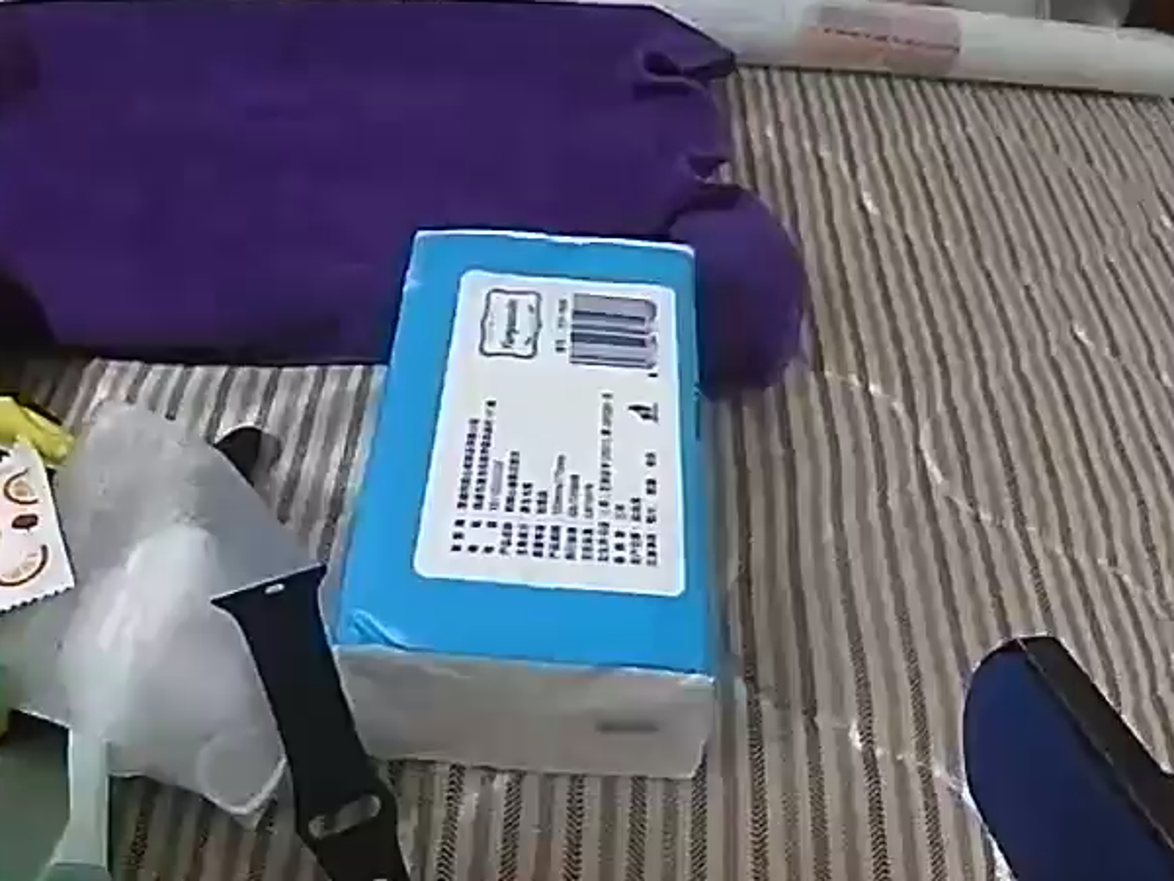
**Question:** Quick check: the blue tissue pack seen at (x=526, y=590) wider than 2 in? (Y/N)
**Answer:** Y

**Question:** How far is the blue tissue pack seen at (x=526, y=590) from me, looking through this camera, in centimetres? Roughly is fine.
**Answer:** 27 cm

